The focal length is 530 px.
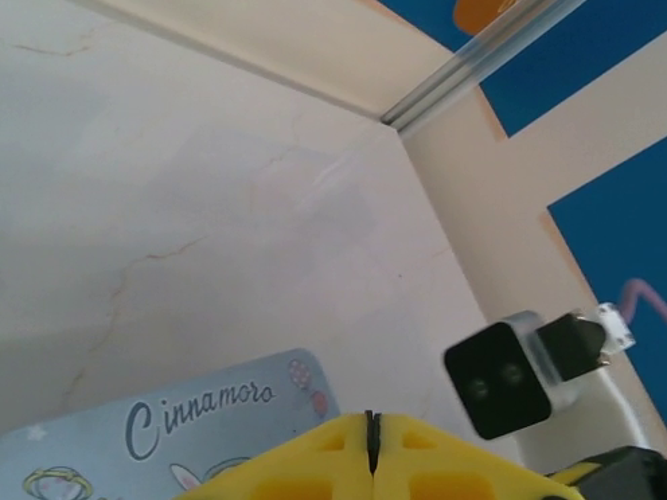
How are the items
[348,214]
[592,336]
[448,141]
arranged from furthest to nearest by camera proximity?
[448,141] > [348,214] > [592,336]

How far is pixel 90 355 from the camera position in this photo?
11.82 inches

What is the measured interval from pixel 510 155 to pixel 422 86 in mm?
164

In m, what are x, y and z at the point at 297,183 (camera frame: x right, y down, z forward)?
(-0.035, -0.066, 0.527)

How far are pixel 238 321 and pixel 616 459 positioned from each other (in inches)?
11.14

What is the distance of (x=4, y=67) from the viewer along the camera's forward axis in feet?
1.161

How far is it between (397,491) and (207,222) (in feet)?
1.204

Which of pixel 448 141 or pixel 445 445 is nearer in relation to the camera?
pixel 445 445

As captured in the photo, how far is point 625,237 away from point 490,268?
17.9cm

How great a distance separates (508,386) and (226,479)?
0.524 feet

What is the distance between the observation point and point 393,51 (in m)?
0.673

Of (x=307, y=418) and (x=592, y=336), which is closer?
(x=592, y=336)

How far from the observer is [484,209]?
73.4 centimetres

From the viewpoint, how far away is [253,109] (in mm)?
537

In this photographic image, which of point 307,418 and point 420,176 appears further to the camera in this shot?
point 420,176

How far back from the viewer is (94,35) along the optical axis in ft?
1.403

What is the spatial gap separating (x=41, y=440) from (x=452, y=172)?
665 millimetres

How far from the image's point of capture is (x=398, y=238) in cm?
61.9

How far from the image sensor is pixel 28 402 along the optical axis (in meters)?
0.267

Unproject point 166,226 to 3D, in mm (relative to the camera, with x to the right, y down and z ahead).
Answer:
(-118, -17, 383)

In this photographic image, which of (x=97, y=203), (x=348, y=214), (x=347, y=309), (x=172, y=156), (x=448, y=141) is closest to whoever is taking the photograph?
(x=97, y=203)

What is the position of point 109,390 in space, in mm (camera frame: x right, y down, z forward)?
(-123, 77, 297)

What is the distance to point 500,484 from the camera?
66mm
